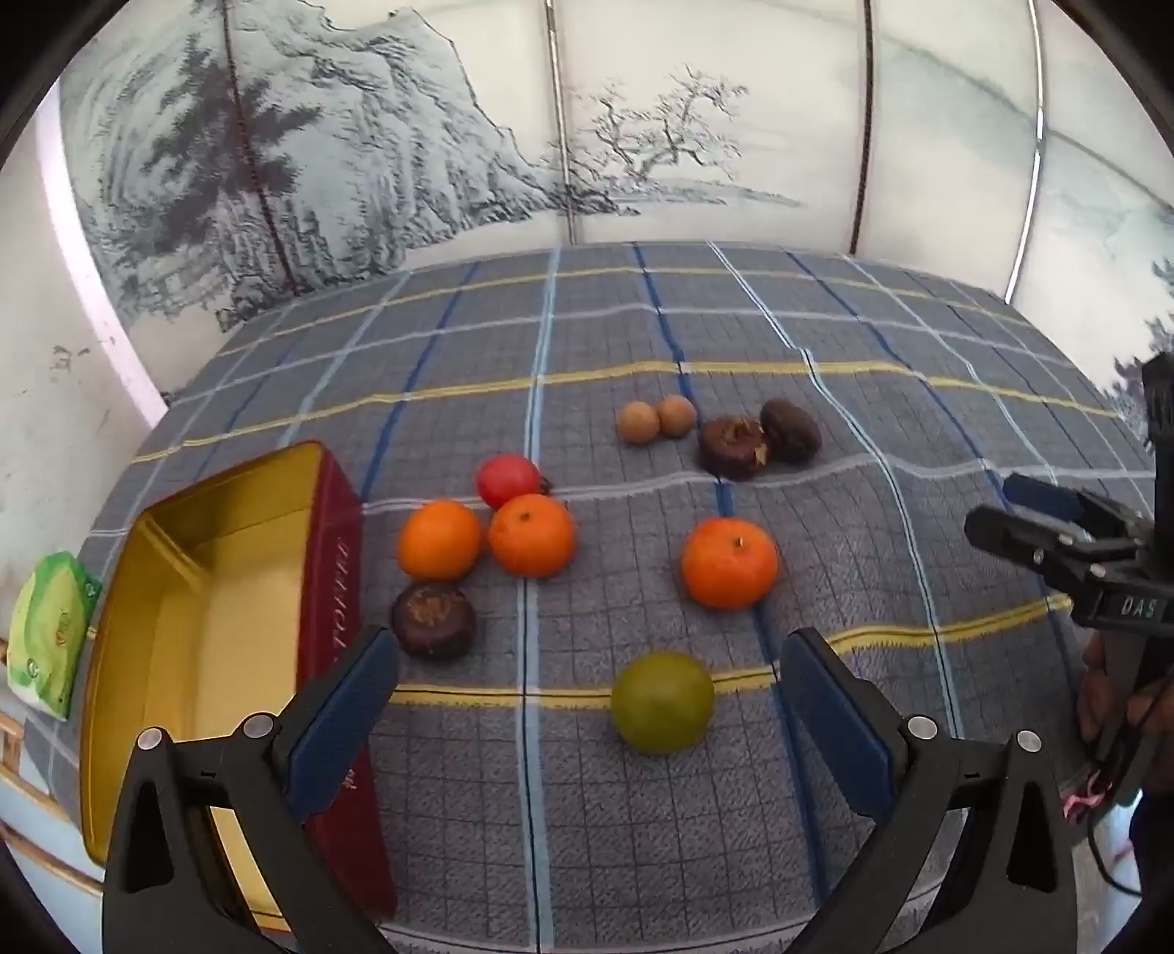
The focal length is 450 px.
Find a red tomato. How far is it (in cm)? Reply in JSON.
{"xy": [507, 475], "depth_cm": 22.7}
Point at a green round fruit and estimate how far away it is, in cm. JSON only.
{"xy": [662, 697], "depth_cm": 14.1}
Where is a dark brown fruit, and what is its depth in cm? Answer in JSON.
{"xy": [434, 621], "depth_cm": 17.9}
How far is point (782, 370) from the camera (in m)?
0.316
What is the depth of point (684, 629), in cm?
18.6
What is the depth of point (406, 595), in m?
0.189
